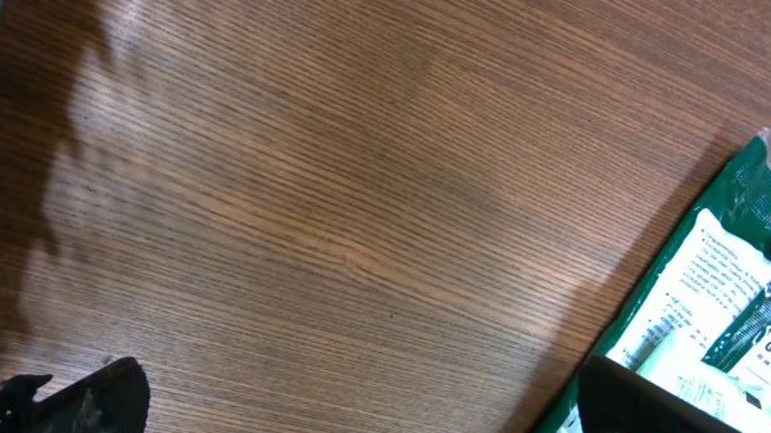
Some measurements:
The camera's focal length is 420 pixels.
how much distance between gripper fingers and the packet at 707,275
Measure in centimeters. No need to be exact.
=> 19
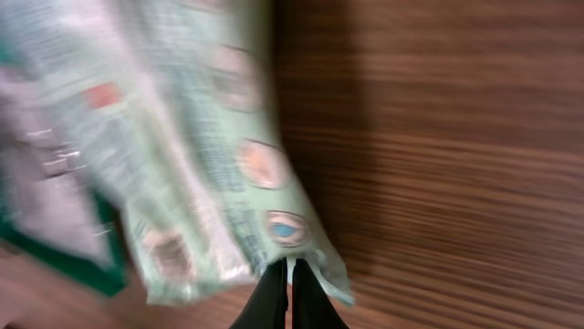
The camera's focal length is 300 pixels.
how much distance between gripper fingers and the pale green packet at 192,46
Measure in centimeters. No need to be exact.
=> 7
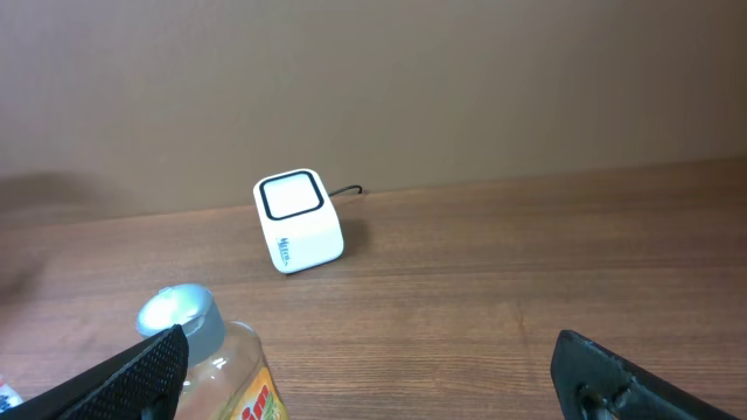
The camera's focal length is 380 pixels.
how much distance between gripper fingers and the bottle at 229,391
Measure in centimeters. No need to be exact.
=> 11
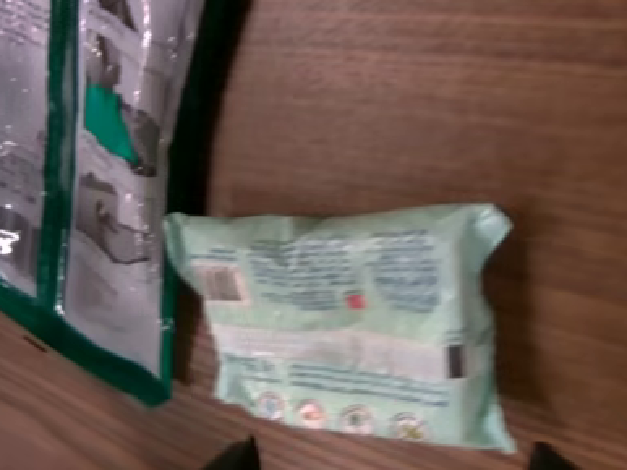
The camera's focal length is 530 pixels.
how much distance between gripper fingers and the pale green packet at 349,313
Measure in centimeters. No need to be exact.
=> 8
